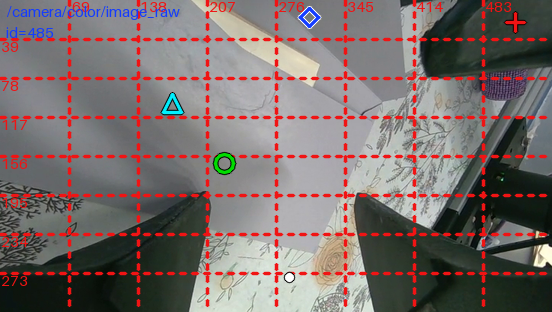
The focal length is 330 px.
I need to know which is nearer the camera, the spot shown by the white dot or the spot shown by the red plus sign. spot shown by the red plus sign
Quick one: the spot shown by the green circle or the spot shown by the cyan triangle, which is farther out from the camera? spot shown by the green circle
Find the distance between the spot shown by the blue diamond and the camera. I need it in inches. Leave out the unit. 6.5
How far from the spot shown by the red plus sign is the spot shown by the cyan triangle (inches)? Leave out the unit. 4.6
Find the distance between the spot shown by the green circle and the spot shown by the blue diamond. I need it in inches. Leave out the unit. 3.4
